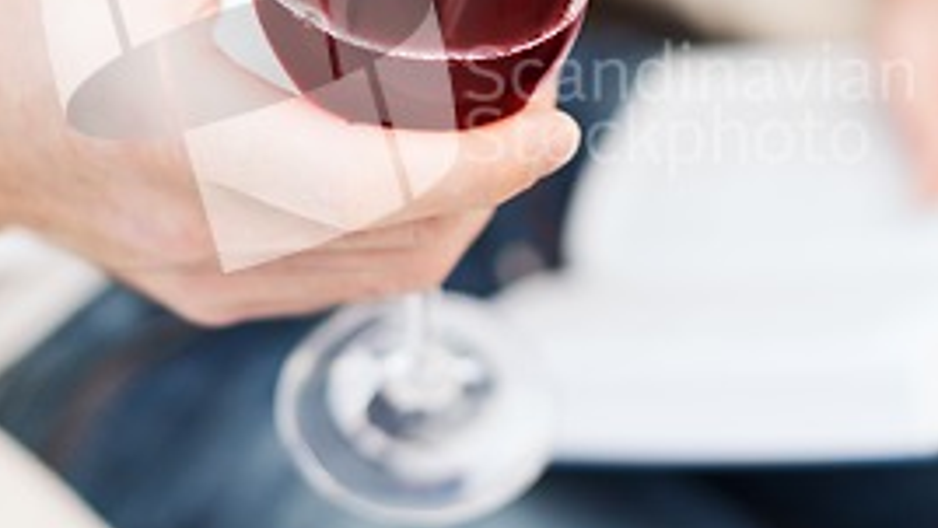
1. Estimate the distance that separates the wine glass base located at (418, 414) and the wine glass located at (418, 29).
Somewhere around 23 cm.
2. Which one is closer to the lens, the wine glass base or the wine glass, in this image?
Closer: the wine glass
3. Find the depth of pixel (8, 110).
Estimated at 72 cm.
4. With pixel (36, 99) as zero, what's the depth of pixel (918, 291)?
20 cm behind.
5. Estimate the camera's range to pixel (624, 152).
Close to 100 cm.
